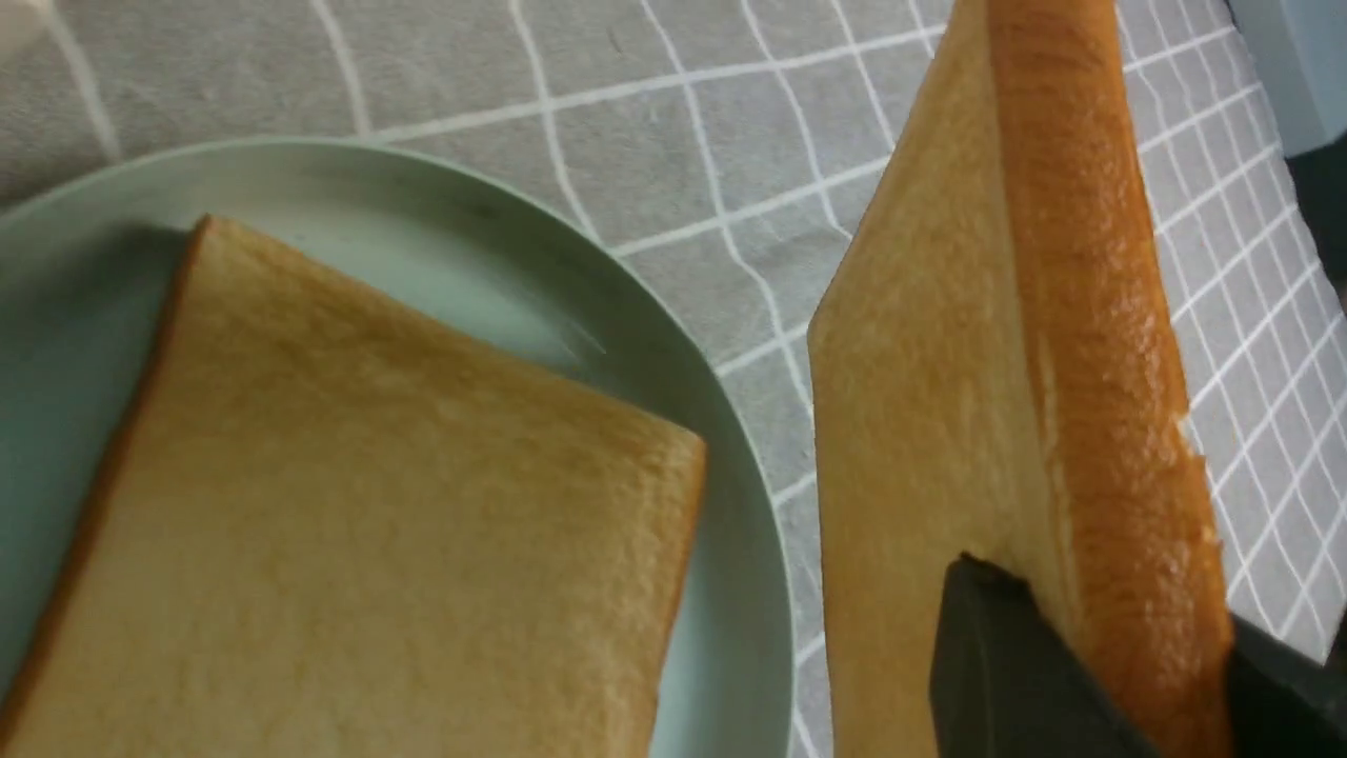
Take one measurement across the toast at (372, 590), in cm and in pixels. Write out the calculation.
Physical span: about 11.2 cm
Endpoints: (99, 481), (656, 704)
Apparent span = sqrt((656 - 99)^2 + (704 - 481)^2) = 600 px
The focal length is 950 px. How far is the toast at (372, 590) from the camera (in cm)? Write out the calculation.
Depth = focal length * physical span / apparent span = 950 * 11.2 / 600 = 17.7 cm
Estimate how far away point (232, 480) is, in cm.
15.9
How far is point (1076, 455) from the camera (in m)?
0.095
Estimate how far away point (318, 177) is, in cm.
19.3
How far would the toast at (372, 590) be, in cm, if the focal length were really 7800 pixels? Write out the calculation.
Depth = focal length * physical span / apparent span = 7800 * 11.2 / 600 = 145.6 cm
